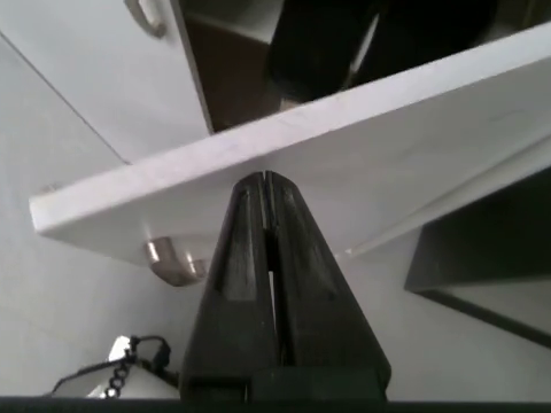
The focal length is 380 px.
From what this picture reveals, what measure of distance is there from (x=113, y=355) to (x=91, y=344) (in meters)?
0.070

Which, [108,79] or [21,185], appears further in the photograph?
[21,185]

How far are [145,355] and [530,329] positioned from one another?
2.908 feet

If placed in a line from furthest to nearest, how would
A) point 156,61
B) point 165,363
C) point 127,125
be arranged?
point 165,363
point 127,125
point 156,61

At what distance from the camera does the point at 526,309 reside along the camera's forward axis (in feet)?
2.387

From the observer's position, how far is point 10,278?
0.988 meters

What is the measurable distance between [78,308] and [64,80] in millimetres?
699

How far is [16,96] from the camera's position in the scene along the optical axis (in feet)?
3.487

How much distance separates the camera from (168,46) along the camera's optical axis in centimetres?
35.3

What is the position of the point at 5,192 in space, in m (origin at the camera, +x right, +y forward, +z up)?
(-0.784, 1.020, 0.042)

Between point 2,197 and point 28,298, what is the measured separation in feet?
0.995

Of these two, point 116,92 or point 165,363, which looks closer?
point 116,92

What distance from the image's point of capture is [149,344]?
3.153 feet

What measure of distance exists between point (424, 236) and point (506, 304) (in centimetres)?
23.8

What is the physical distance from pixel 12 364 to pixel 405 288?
1055 mm

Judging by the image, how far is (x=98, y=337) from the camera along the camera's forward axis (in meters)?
0.964

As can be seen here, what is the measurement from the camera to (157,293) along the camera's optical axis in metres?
0.981

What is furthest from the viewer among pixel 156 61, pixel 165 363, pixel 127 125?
pixel 165 363

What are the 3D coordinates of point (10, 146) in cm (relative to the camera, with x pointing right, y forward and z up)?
(-78.0, 103.8, 17.9)

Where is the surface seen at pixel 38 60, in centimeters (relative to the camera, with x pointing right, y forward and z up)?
(-30.5, 45.7, 18.9)

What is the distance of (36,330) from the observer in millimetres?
966

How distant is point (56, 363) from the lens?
3.126 feet
